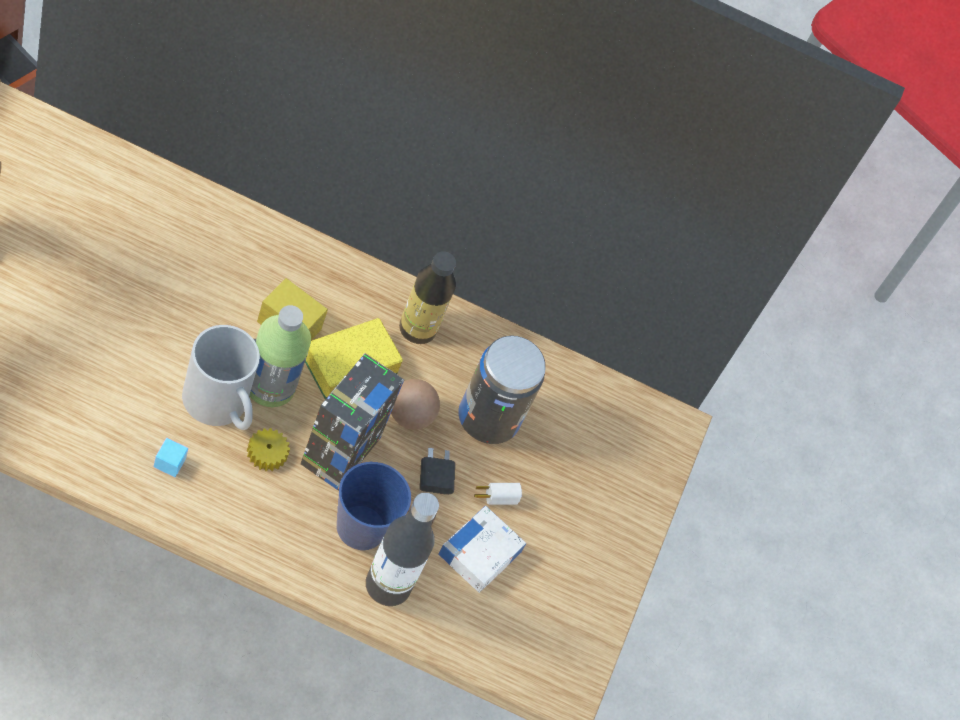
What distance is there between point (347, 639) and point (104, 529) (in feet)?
1.469

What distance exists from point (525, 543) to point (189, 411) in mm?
465

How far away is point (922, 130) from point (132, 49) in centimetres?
150.8

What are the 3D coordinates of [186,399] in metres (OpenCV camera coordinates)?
(-0.377, 0.051, 2.797)

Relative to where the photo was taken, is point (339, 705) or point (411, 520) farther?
point (339, 705)

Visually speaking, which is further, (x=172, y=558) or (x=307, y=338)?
(x=172, y=558)

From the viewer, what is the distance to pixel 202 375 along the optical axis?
271.7 cm

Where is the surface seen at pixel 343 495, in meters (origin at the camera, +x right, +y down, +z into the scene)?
(-0.172, 0.171, 2.741)

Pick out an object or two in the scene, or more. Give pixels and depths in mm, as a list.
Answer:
- bottle (280, 357): 2737 mm
- cube (170, 457): 2738 mm

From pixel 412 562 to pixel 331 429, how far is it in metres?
0.203

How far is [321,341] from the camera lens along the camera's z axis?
2865 mm

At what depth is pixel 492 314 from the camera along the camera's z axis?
9.826 feet

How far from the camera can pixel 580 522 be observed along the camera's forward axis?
9.393 ft

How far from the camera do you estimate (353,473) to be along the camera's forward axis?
2.725 meters

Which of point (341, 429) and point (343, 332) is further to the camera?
point (343, 332)

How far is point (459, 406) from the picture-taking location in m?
2.897

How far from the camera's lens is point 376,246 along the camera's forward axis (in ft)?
10.893

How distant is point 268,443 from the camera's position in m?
2.793
